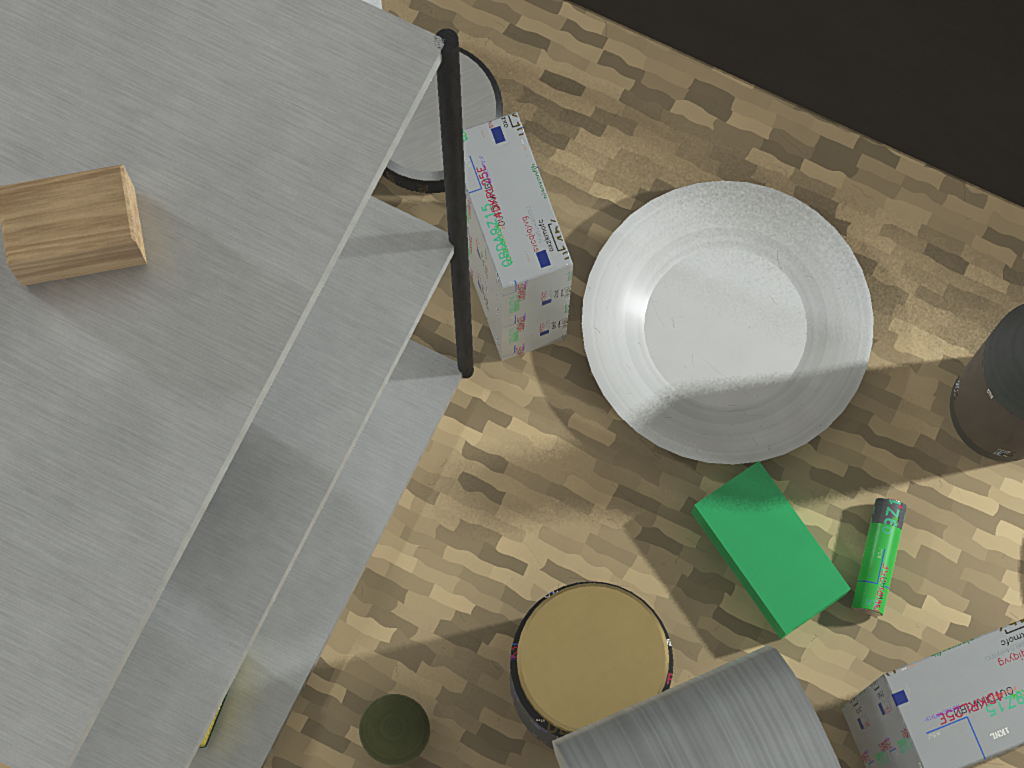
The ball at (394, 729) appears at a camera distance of 1.48m.
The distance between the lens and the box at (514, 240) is 1.41m.
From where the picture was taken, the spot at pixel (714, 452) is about 1.54m away.
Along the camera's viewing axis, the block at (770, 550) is 1.52m out.
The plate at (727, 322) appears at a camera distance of 1.57m.
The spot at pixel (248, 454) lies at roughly 1.26m from the camera.
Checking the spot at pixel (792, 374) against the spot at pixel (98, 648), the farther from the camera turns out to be the spot at pixel (792, 374).
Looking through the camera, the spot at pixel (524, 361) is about 1.57m away.
